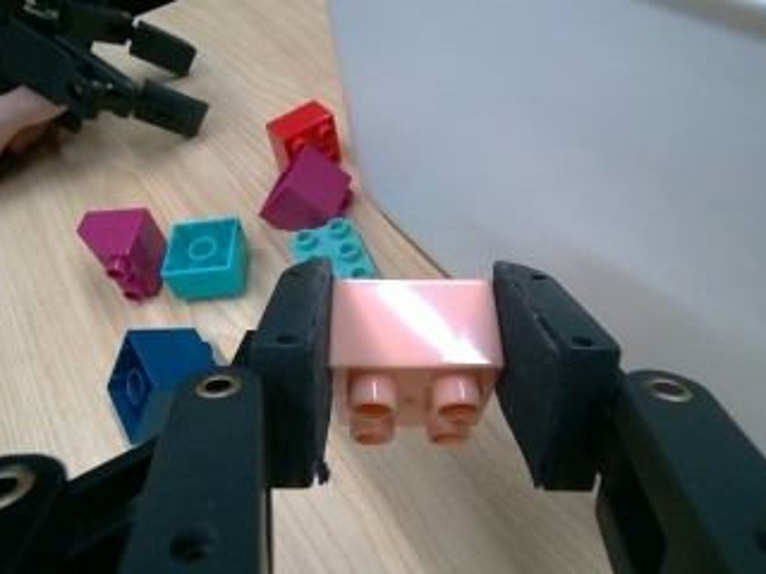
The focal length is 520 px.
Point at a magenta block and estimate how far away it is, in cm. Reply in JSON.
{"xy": [118, 233], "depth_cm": 23.5}
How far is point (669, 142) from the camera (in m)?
0.098
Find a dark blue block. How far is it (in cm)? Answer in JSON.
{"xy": [163, 355], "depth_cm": 19.7}
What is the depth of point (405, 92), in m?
0.170
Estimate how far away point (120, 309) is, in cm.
24.8
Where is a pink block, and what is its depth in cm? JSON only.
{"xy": [415, 347], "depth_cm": 9.6}
